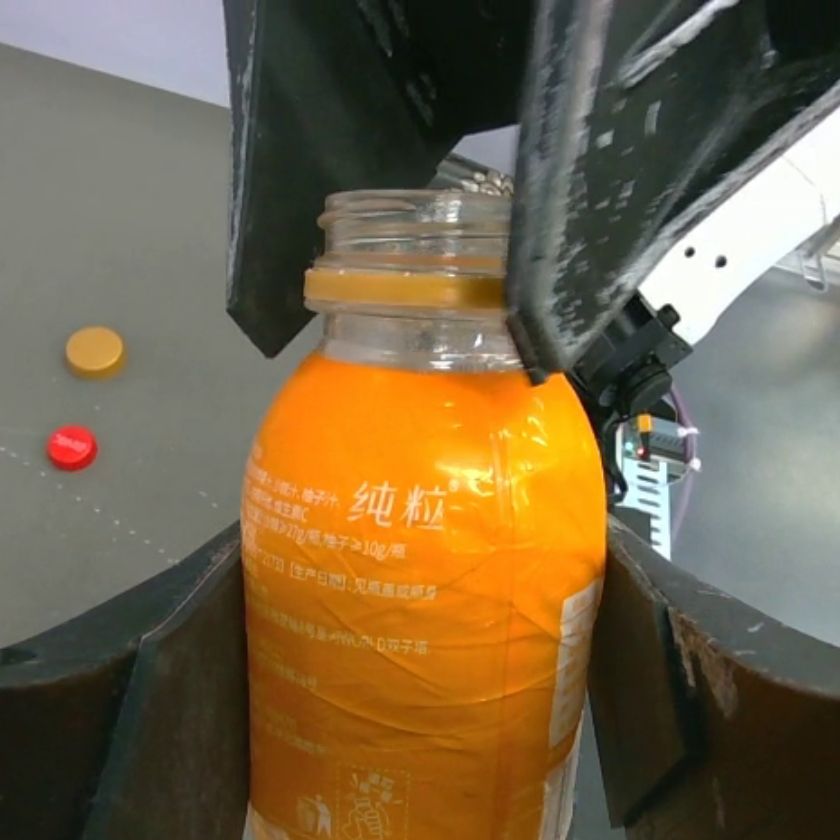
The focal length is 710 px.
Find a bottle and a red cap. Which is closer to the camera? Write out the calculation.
Bottle: at (423, 497), depth ≈ 9.5 cm
Red cap: at (71, 443), depth ≈ 46.5 cm
Comparison: 9.5 < 46.5
Closer: bottle
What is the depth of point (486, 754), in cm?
10.0
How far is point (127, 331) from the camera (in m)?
0.530
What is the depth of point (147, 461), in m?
0.483
